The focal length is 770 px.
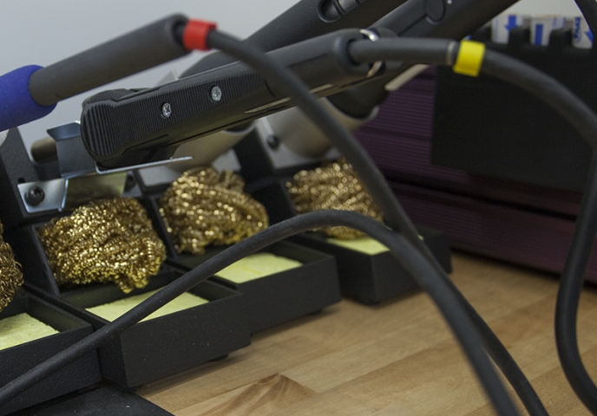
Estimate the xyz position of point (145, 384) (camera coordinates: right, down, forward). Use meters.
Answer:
(-0.10, 0.11, 0.48)

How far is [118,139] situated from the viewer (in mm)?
464

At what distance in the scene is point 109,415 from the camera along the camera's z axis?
0.44 metres

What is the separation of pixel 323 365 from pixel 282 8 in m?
0.52

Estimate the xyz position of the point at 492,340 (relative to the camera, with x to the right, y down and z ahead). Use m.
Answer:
(0.10, 0.07, 0.41)

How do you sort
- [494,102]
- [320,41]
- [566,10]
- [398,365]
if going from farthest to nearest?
[566,10] > [494,102] > [398,365] > [320,41]

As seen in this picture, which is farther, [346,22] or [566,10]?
[566,10]

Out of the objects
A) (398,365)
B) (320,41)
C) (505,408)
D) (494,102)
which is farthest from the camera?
(494,102)

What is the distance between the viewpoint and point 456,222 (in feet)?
2.53

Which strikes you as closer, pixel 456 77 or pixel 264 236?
pixel 264 236

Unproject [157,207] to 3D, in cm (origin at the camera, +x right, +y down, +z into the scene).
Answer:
(-11, 0, 60)

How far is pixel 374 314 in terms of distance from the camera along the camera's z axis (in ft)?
2.07

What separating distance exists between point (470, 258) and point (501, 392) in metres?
0.51

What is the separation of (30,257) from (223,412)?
0.61 feet

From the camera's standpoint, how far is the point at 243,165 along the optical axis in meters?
0.70

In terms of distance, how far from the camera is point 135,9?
2.59 ft

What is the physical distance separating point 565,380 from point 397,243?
0.84ft

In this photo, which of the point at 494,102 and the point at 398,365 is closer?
the point at 398,365

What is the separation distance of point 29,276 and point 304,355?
0.20 meters

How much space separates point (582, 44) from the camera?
0.64 meters

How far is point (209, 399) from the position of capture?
471mm

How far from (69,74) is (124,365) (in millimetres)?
189

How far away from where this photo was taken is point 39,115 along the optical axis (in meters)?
0.41
